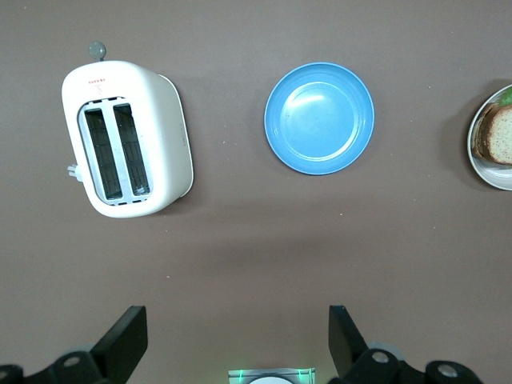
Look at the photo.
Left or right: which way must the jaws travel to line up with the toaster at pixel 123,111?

Left.

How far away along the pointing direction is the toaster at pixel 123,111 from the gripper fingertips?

11.5 inches.

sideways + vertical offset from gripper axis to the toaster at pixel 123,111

7.2 inches to the left / 6.2 inches up.

